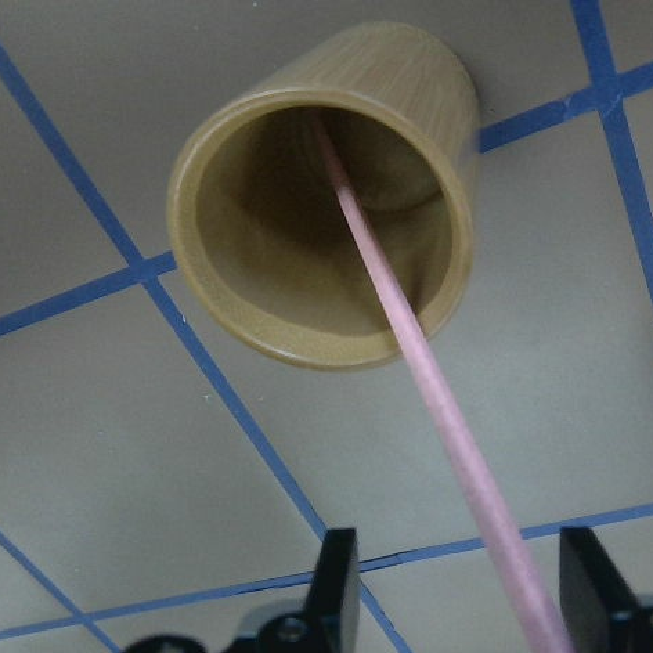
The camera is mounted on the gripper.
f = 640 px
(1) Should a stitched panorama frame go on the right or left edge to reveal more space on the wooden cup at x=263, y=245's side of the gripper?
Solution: left
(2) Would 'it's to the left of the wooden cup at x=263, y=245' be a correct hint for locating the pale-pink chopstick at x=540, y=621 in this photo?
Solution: no
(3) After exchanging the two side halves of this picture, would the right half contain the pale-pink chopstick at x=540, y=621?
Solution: no
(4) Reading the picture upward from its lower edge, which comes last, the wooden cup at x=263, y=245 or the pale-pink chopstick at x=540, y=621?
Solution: the wooden cup
